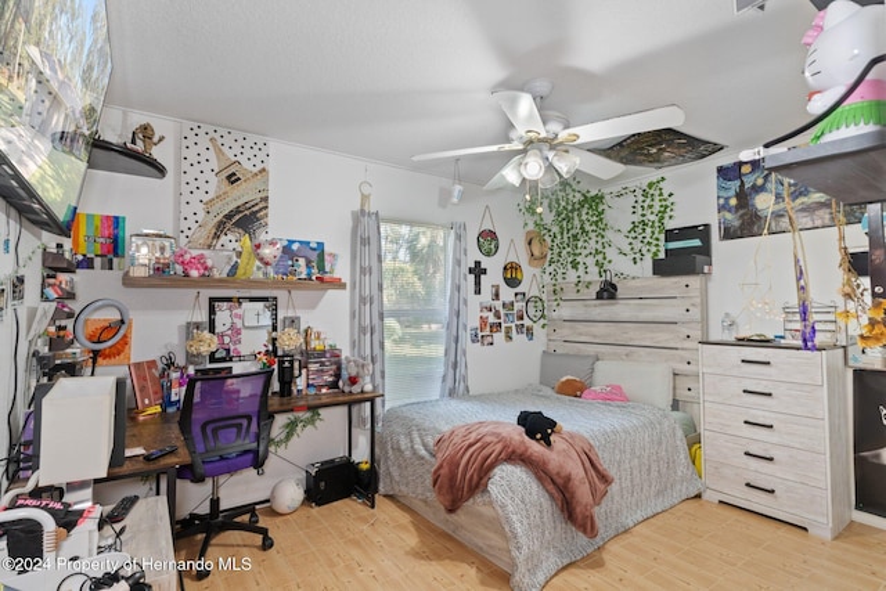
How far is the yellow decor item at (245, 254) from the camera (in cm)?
302.9
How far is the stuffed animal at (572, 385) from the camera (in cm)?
404.3
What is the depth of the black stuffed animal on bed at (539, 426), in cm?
255.9
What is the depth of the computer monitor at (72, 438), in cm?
133.1
